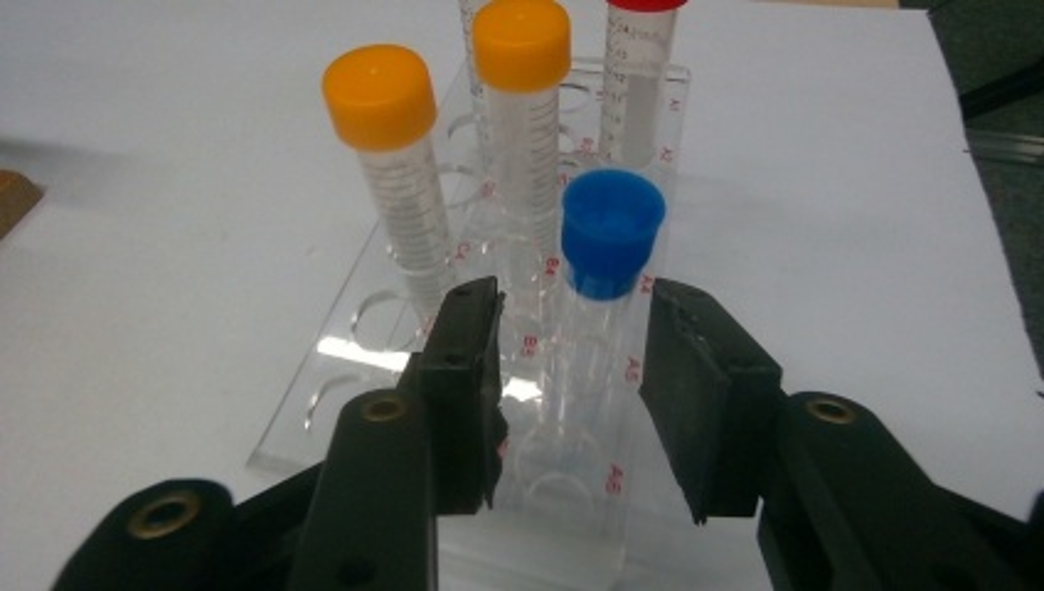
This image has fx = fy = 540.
### how long is the blue cap seen at (614,203) actually, not in the image
22 mm.

